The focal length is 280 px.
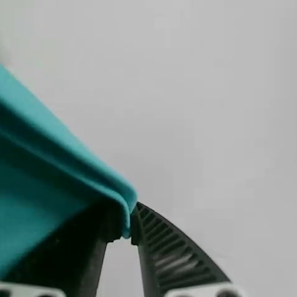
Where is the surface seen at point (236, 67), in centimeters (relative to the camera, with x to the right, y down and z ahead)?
(10.8, -9.9, 35.0)

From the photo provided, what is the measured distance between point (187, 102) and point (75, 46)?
14.2cm

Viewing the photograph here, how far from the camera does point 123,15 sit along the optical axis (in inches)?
12.31

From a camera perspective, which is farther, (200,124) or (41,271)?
(200,124)

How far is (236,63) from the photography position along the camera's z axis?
349mm

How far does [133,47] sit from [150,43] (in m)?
0.022

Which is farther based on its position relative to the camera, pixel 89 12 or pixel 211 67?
pixel 211 67

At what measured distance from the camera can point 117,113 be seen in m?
0.324

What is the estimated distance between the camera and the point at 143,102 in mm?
326

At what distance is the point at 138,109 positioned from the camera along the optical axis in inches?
12.85

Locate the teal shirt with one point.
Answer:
(8, 160)

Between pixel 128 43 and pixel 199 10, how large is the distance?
9.7 centimetres

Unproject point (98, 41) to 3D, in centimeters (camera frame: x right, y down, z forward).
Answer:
(-5.6, -11.8, 31.0)

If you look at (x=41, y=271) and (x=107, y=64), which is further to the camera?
(x=107, y=64)

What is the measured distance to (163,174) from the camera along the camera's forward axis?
13.71 inches

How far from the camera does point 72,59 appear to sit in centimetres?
30.8

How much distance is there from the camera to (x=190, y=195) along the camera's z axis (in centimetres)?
35.9

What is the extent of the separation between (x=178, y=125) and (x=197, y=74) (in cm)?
6.5
